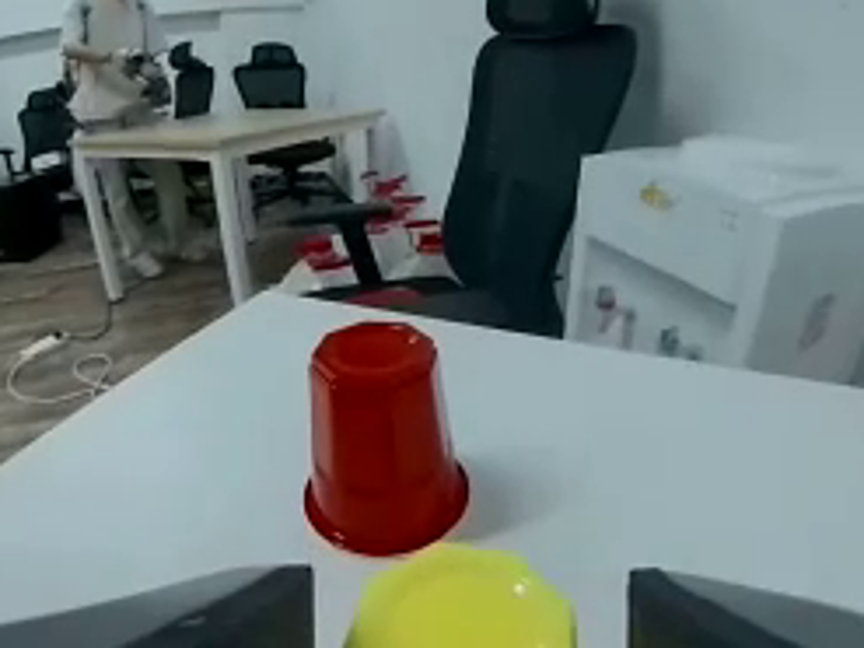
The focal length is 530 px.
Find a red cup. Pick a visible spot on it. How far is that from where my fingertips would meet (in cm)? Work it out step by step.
Where the fingertips would meet: pixel (437, 561), depth ≈ 10.7 cm
Red cup: pixel (390, 488), depth ≈ 19.7 cm
Forward = object depth - fingertip depth = 19.7 - 10.7 = 9.0 cm
Right of the fingertips ≈ -2.4 cm
Down from the fingertips ≈ 1.5 cm
Distance = √(forward² + right² + down²) = √(9.0² + (-2.4)² + 1.5²) = 9.4 cm
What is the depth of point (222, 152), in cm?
160.2
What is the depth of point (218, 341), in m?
0.367
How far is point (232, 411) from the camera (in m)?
0.292
